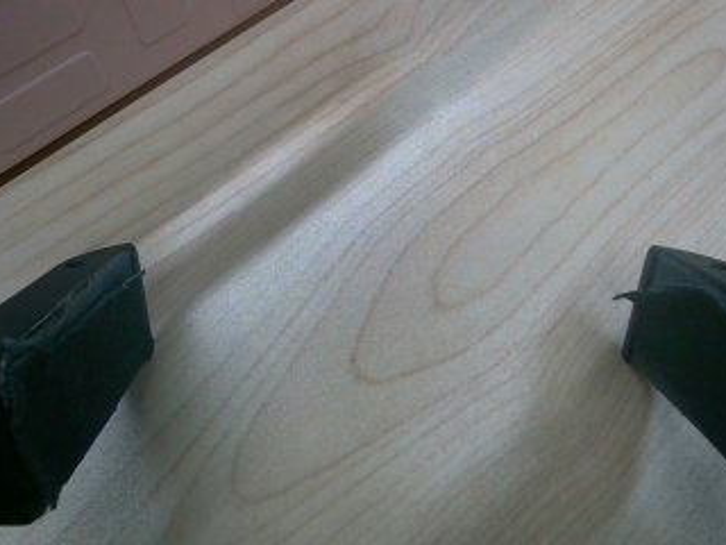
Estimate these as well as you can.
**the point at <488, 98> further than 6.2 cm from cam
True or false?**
true

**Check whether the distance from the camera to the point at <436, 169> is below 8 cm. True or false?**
false

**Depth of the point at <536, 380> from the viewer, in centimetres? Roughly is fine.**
Approximately 10 cm.

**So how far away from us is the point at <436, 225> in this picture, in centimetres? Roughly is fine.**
Maybe 11 cm.

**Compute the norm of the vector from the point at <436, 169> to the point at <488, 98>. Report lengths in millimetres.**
About 26 mm.

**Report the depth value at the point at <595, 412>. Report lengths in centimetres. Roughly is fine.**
I'd estimate 10 cm.

